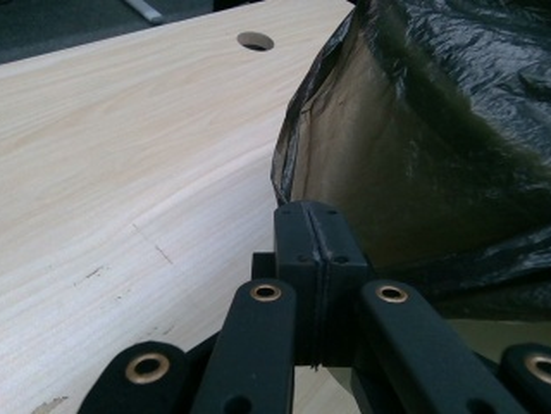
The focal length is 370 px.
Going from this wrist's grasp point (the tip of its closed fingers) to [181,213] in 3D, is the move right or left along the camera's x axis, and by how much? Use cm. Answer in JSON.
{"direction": "left", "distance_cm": 8.3}

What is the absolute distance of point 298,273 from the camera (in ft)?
0.264

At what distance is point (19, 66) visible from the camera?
0.366 meters

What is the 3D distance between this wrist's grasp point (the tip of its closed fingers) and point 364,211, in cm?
6.2

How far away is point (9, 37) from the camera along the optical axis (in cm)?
143.9

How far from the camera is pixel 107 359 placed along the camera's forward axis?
0.217 m

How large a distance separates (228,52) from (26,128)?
0.795ft

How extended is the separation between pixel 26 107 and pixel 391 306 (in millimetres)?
378

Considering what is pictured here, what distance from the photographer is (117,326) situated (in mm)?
230

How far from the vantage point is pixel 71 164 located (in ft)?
0.993

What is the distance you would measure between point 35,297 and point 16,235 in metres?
0.052

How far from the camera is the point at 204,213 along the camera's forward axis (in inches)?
11.77

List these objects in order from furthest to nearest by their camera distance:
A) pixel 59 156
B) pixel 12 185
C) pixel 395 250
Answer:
pixel 59 156, pixel 12 185, pixel 395 250

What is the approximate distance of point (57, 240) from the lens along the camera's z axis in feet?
0.849

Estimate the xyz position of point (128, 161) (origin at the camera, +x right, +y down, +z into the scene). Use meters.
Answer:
(-0.126, -0.039, 0.317)

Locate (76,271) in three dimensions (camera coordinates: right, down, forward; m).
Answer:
(-0.133, 0.043, 0.247)

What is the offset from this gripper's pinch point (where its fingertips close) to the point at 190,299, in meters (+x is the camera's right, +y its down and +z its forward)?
(-0.067, 0.056, 0.139)

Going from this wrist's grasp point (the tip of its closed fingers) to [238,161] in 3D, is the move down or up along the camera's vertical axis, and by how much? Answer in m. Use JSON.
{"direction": "up", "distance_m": 0.048}

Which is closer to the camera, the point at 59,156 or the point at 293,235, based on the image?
the point at 293,235

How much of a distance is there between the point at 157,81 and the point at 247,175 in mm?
156

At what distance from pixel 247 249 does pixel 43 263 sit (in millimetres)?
139

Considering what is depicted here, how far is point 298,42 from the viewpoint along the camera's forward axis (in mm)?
508

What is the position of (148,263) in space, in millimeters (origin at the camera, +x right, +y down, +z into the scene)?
(-89, 40, 262)

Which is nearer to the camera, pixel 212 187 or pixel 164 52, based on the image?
pixel 212 187

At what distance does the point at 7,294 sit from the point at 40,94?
0.678 feet

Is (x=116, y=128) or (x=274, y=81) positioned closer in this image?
(x=116, y=128)

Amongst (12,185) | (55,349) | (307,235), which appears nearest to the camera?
(307,235)
